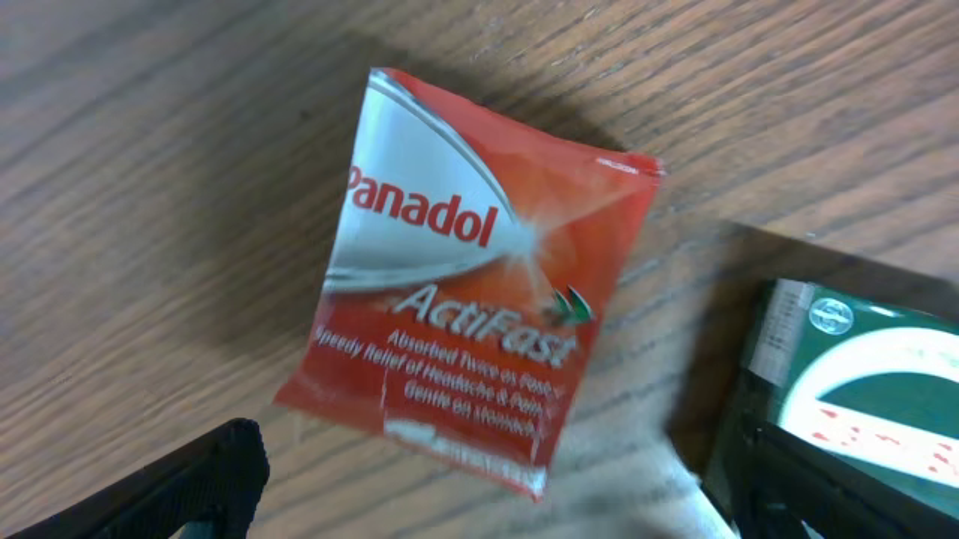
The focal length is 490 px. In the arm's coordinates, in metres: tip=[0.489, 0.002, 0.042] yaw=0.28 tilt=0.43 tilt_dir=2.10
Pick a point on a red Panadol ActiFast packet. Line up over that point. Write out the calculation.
Red Panadol ActiFast packet: at (495, 210)
Going straight down, the gripper lands at: (486, 412)
Offset right in the picture ≈ 0.001 m
Offset up in the picture ≈ 0.048 m
Picture right, in the arm's axes = (cos(yaw), sin(yaw)) = (cos(0.28), sin(0.28)) = (0.961, 0.276)
Picture up, in the arm's axes = (-sin(yaw), cos(yaw)) = (-0.276, 0.961)
Move = offset right × picture right + offset up × picture up = 0.001 × (0.961, 0.276) + 0.048 × (-0.276, 0.961) = (-0.012, 0.046) m
Goal = tip + move = (0.489, 0.002) + (-0.012, 0.046) = (0.477, 0.048) m
Length of the move = √((-0.012)² + 0.046²) = 0.048 m
Already lined up (within 0.02 m)? 0.048 ≥ 0.02, so no
